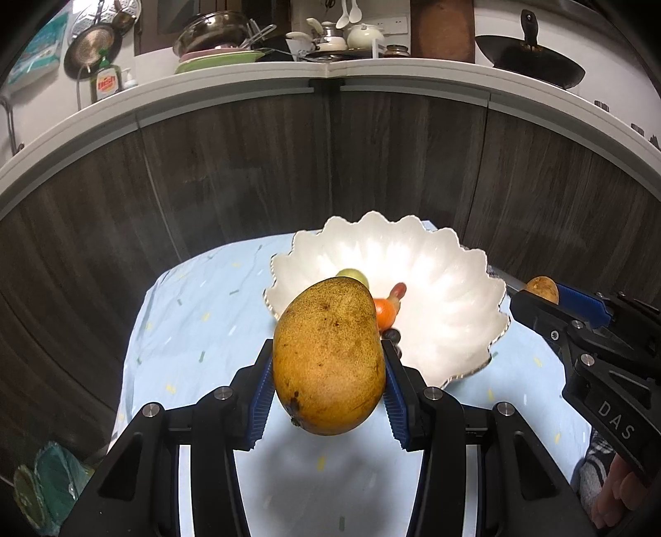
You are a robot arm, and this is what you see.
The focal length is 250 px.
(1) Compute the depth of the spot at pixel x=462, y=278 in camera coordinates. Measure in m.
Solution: The spot at pixel x=462, y=278 sits about 0.32 m away.
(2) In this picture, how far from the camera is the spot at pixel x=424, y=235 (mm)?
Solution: Maybe 360 mm.
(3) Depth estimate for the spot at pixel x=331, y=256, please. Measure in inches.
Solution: It's 14 in away.
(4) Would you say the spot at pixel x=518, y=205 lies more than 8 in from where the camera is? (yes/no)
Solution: Yes
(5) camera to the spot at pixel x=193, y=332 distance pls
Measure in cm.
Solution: 30 cm, roughly.
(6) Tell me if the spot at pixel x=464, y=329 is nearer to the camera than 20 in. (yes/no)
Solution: Yes
